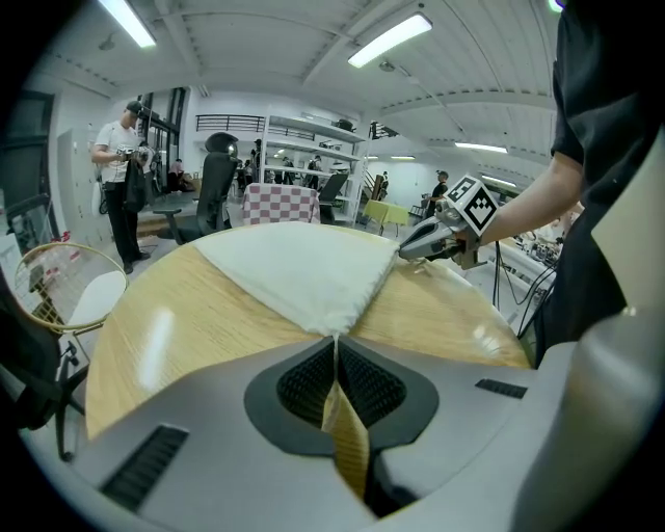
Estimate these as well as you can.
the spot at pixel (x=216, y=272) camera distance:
178 millimeters.
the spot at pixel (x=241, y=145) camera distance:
5854 millimeters.
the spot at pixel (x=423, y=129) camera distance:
3004 millimeters.
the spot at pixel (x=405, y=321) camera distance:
169 millimeters.
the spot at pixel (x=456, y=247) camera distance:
255 millimeters.
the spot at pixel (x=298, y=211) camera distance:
1392 millimeters.
